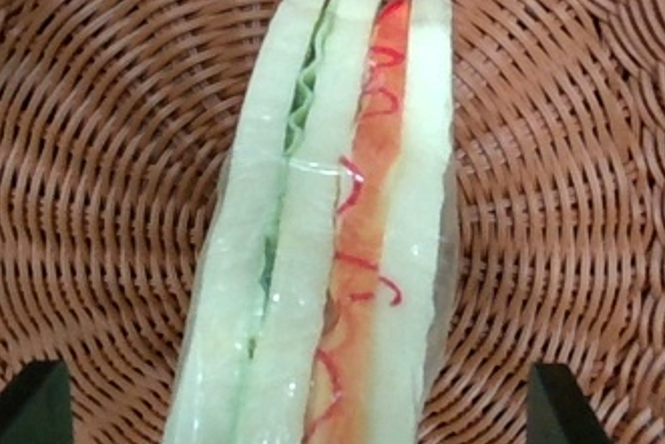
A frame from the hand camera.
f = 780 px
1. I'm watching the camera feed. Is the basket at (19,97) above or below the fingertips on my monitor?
Above.
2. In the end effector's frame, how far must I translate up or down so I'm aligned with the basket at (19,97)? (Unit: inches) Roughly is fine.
Up by 2in.
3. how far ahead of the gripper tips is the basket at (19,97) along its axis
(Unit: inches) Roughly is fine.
About 3in.
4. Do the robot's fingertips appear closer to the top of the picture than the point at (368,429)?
Yes.
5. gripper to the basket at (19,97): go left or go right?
Left!
